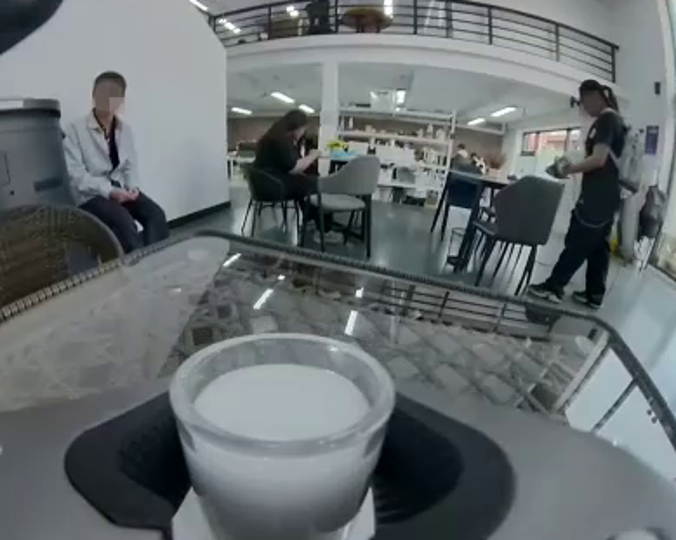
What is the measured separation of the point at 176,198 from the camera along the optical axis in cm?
203.1

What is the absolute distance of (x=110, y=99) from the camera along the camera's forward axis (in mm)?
843

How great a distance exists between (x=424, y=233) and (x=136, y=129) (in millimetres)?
2870

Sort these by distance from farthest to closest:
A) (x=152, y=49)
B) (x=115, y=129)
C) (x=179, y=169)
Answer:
(x=179, y=169)
(x=152, y=49)
(x=115, y=129)

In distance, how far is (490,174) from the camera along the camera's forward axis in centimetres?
209.1

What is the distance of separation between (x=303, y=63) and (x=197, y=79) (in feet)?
7.272

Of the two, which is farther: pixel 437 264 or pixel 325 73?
pixel 325 73

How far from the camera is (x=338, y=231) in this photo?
7.923 feet

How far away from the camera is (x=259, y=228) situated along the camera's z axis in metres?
2.413

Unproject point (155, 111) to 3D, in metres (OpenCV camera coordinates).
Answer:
(-1.397, -1.253, 1.533)

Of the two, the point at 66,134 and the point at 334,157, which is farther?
the point at 334,157

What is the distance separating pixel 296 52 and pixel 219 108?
6.611 feet

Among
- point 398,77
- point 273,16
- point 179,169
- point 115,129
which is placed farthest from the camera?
point 398,77

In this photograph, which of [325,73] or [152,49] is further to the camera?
[325,73]

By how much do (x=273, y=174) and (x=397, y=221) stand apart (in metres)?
1.813

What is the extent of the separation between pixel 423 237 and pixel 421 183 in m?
1.806

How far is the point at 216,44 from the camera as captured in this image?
2.009m

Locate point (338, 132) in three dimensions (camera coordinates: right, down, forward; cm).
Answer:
(5.4, -221.9, 395.2)

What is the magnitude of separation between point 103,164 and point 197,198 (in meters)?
1.409

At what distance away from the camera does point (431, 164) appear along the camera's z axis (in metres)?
4.025

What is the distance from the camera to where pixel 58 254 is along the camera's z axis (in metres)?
0.434

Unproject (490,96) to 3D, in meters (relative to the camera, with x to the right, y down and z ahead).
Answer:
(3.131, -3.292, 4.314)

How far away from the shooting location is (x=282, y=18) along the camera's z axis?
3265 mm
